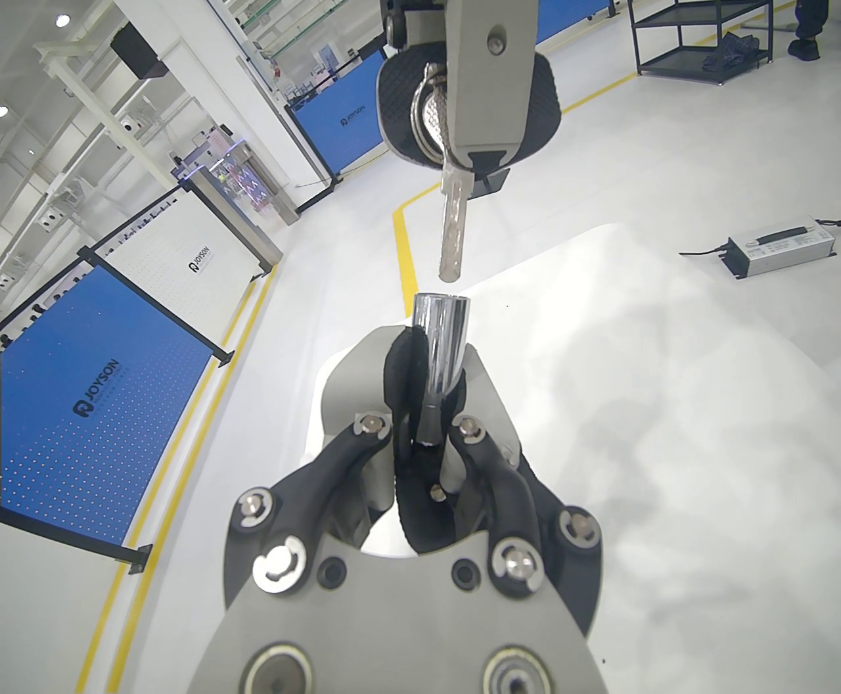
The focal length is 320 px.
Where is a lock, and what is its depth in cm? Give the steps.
Position in the image: (439, 342)
Edge pixels: (428, 445), (442, 294)
Apparent span = sqrt((442 - 428)^2 + (445 - 294)^2) = 152 px
Actual span ≈ 5.5 cm
Distance from the camera = focal length * actual span / apparent span = 320 * 5.5 / 152 = 11.6 cm
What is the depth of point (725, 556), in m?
0.211
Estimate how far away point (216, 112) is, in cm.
394.1
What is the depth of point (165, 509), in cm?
175.0
